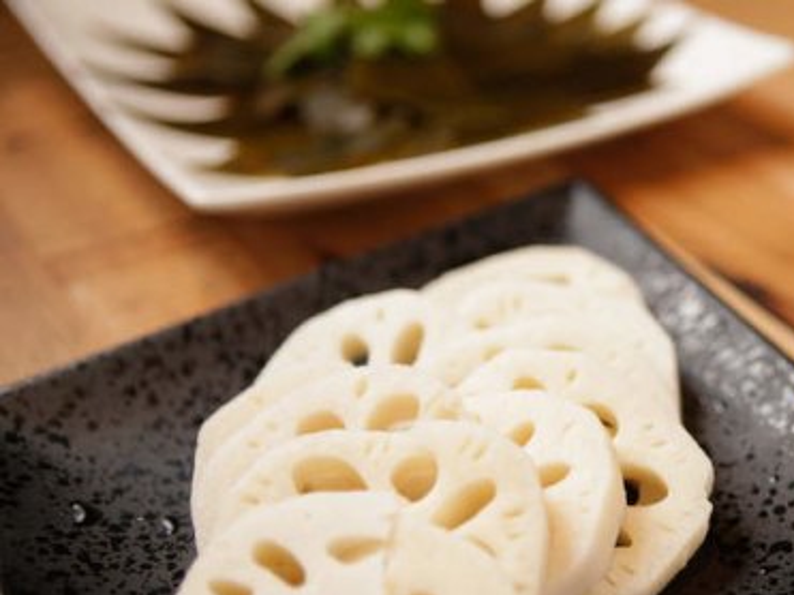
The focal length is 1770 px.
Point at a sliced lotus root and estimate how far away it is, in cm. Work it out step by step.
Pixel: (424, 482)
Endpoints: (257, 461), (544, 512)
Size in pixels = sqrt((544 - 257)**2 + (512 - 461)**2) = 291 px
Physical size ~ 6.1 cm
Depth = focal length * physical size / size in pixels = 1770 * 6.1 / 291 = 37.1 cm
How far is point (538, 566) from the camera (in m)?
0.356
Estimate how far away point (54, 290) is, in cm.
49.3
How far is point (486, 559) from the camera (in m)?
0.351
